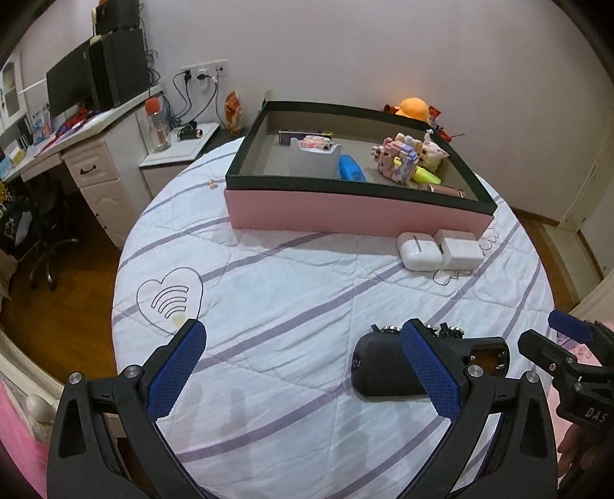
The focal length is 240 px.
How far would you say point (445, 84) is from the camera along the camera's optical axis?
83.8 centimetres

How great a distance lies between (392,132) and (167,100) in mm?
1205

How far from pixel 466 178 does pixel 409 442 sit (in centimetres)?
29.6

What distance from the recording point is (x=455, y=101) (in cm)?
89.8

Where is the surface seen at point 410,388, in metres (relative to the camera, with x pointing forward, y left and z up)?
(0.129, -0.074, -0.092)

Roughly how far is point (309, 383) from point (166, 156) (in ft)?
3.51

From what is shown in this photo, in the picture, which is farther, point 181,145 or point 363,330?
point 181,145

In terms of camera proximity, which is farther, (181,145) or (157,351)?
(181,145)

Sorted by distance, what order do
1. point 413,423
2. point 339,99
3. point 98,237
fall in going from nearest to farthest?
point 413,423, point 339,99, point 98,237

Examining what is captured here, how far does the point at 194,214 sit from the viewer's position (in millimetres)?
233

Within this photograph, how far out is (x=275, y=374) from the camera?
144 mm

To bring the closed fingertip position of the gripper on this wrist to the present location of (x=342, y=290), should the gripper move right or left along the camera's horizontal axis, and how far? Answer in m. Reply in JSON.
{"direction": "right", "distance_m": 0.034}

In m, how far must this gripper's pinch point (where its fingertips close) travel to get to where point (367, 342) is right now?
0.05

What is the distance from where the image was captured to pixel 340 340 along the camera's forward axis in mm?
162

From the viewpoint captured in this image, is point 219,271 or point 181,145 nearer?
point 219,271

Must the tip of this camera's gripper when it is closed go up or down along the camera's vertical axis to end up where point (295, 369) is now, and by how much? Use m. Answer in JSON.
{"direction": "down", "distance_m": 0.044}

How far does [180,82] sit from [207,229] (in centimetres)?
117.9

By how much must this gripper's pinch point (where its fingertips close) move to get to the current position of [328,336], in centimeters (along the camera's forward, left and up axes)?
(3.3, -2.0, -2.6)

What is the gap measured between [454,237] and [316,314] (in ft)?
0.53

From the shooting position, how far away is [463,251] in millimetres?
195

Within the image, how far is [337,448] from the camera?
4.39 inches

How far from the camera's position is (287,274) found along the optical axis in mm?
195

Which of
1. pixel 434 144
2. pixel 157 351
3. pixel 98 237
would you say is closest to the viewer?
pixel 157 351

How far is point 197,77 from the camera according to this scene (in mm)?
839

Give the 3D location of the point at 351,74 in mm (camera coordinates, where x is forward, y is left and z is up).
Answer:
(880, -241, 855)

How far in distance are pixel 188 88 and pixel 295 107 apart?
996mm

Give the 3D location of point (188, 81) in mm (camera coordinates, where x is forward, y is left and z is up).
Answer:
(862, 565, 860)
